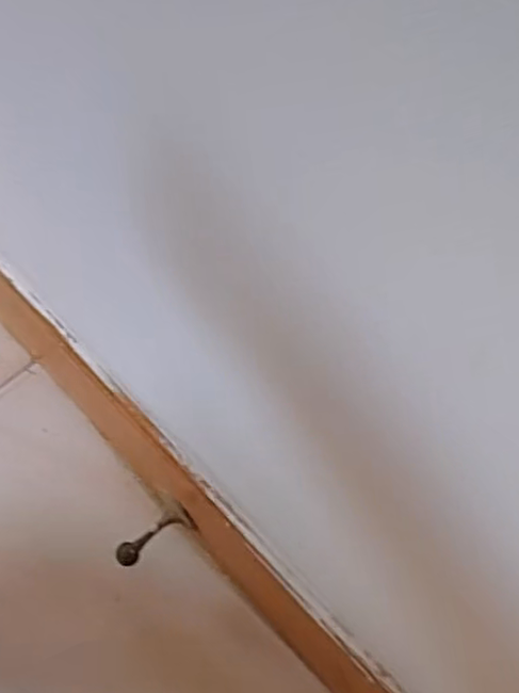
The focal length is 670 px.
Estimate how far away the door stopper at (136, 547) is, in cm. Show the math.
Edges: (117, 563), (175, 516)
Actual size ≈ 6.2 cm
Size in the image = √((175 - 117)² + (563 - 516)²) = 75 px
Depth = focal length × actual size / size in the image = 670 × 6.2 / 75 = 55.4 cm
